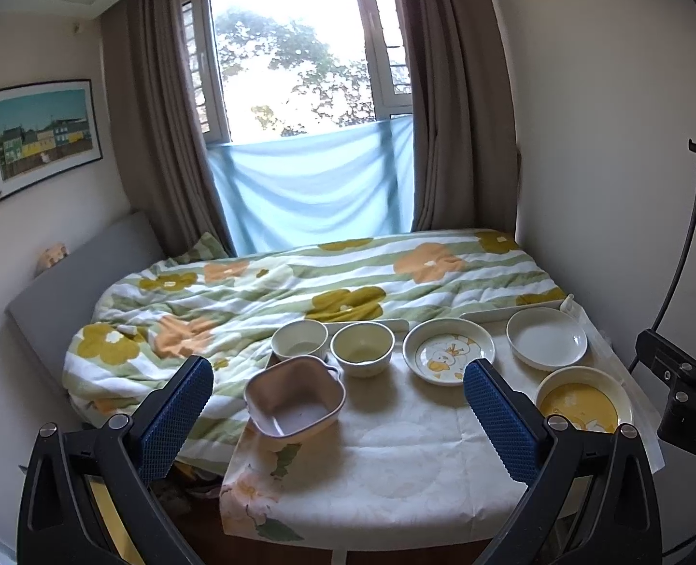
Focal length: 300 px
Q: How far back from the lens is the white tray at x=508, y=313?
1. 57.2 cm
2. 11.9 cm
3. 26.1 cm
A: 1
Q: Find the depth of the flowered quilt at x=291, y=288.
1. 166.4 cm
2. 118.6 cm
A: 2
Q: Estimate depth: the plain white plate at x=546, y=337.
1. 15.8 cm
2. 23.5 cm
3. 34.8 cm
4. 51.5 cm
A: 4
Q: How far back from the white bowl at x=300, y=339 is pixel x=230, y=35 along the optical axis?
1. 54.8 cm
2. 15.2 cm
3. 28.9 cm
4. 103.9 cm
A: 1
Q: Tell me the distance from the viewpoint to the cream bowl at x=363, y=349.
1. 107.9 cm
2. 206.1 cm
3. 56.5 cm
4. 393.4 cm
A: 3
